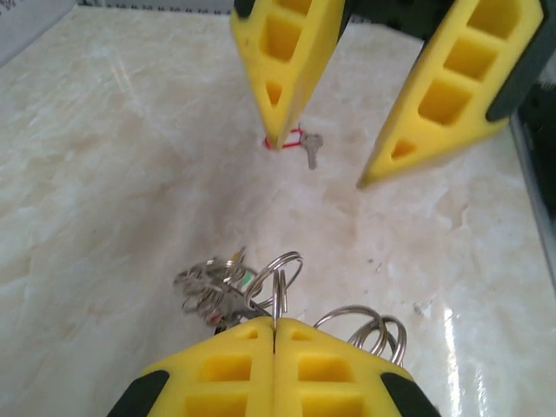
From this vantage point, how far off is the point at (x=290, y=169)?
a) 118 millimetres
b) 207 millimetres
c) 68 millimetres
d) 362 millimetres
d
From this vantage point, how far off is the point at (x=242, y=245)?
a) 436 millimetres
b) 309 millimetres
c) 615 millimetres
b
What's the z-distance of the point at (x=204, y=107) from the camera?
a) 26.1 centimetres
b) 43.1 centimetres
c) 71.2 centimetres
b
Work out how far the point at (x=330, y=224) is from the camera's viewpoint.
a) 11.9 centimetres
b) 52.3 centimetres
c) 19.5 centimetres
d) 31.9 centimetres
d
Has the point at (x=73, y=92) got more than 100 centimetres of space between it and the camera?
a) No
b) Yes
a
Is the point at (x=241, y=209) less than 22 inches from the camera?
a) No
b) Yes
b
